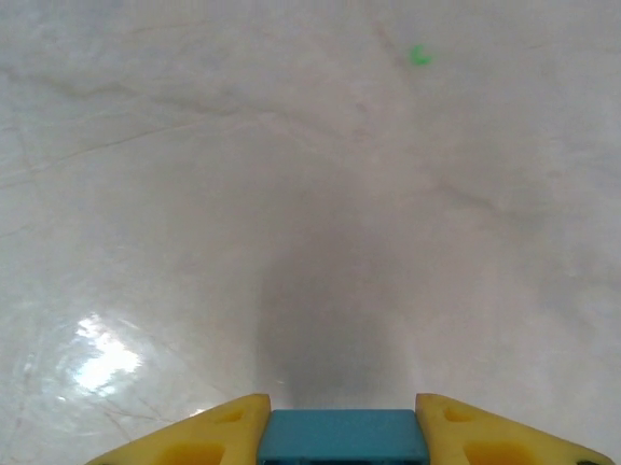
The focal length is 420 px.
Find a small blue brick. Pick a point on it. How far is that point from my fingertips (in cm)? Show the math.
Where the fingertips would meet: at (342, 419), depth ≈ 9.3 cm
Small blue brick: at (329, 463), depth ≈ 7.4 cm
Ahead = object depth − fingertip depth = 7.4 − 9.3 = -1.9 cm
Right of the fingertips ≈ -0.2 cm
Down from the fingertips ≈ 0.1 cm
Distance = √(ahead² + right² + down²) = √((-1.9)² + (-0.2)² + 0.1²) = 1.9 cm
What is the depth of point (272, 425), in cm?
8.1
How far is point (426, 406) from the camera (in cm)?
8.2
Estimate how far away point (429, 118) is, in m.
0.109
